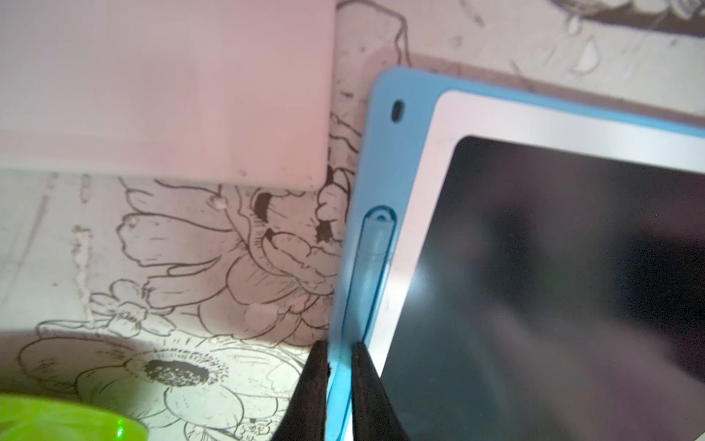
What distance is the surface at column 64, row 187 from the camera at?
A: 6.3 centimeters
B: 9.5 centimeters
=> A
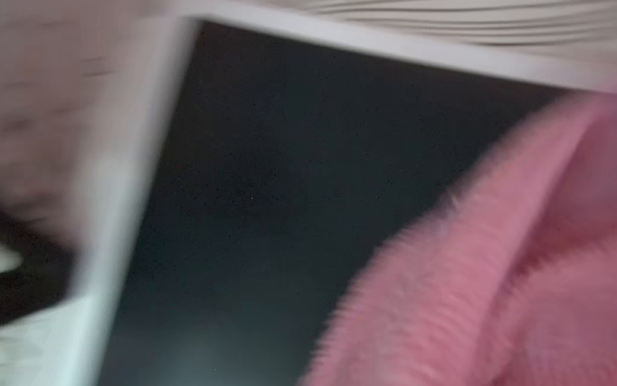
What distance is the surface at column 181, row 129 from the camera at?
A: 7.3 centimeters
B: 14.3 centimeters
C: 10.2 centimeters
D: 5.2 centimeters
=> B
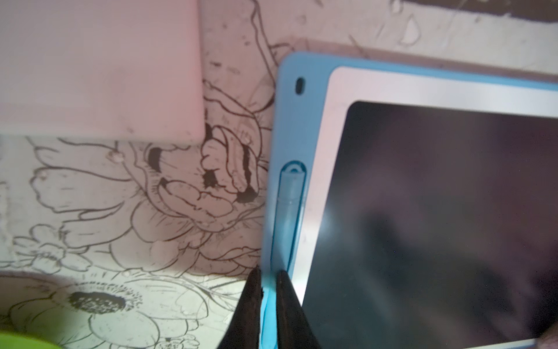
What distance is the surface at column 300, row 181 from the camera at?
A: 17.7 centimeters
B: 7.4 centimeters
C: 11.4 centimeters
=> B
